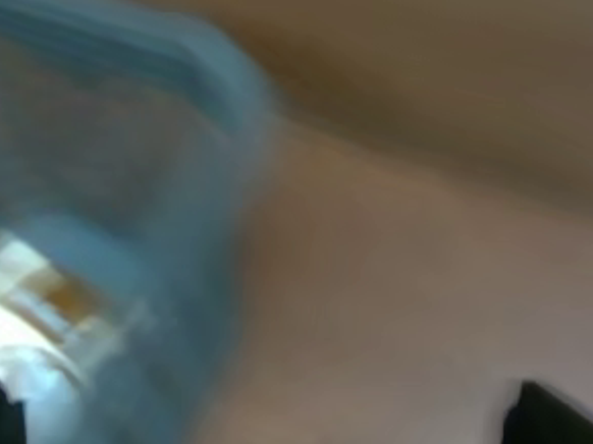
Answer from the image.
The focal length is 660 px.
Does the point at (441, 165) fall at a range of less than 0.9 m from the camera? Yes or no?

yes

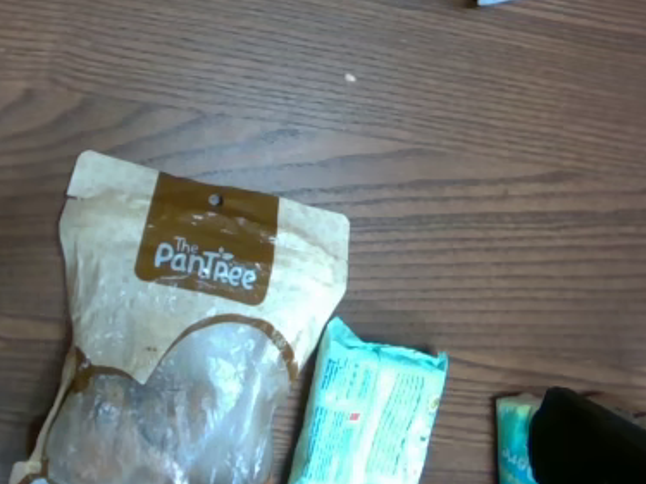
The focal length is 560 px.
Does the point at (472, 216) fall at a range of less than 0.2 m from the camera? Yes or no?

no

